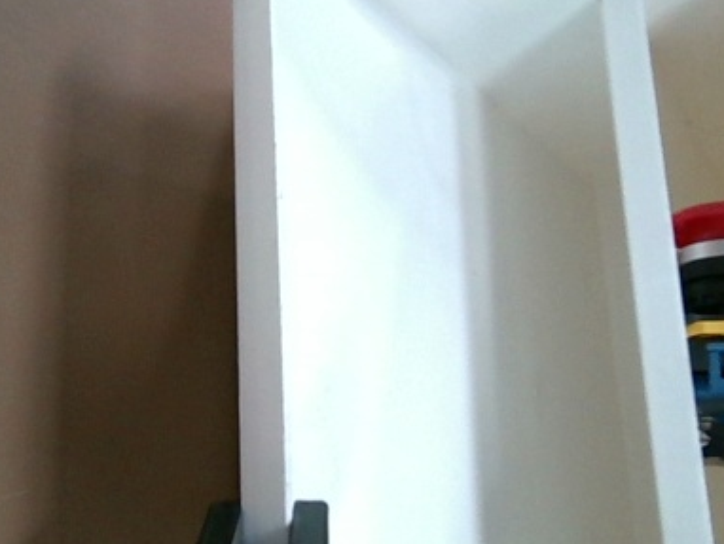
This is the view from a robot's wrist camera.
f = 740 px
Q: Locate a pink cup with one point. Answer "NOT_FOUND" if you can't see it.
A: NOT_FOUND
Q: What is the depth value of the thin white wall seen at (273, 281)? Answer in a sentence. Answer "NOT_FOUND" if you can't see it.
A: That's 160 mm.
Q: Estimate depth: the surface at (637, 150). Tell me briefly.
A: 230 mm from the camera.
